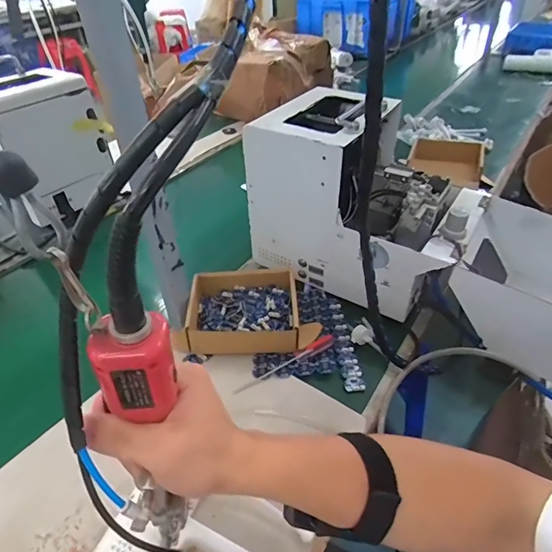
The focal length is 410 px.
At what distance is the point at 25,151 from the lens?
0.93 metres

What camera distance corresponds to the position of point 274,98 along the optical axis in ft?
3.99

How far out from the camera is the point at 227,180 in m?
1.43

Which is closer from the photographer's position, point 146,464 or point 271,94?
point 146,464

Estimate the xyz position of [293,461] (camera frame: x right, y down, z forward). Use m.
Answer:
(0.012, 0.134, 0.296)

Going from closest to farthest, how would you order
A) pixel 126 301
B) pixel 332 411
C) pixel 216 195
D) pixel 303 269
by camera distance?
1. pixel 126 301
2. pixel 332 411
3. pixel 303 269
4. pixel 216 195

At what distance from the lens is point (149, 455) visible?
242mm

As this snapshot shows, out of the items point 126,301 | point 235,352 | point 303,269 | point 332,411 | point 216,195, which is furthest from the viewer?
point 216,195

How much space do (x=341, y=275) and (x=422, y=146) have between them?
63.6 cm

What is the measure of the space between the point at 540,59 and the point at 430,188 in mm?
2336

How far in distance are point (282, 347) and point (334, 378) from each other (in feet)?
0.29

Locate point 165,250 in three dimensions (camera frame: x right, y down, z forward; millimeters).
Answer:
(-151, -34, 561)

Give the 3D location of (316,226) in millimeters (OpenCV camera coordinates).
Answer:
(63, -77, 640)

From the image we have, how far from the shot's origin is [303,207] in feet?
2.07

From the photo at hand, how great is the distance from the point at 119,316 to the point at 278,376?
414mm

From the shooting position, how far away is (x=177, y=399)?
254mm

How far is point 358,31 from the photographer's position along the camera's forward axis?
1.71m

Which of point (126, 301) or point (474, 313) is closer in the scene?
point (126, 301)

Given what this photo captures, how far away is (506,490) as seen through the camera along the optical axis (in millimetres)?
288

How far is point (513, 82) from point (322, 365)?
2.10 metres

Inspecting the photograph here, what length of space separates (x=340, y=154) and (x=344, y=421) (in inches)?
13.96

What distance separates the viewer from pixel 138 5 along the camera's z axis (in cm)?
104.6

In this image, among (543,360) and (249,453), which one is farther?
(543,360)
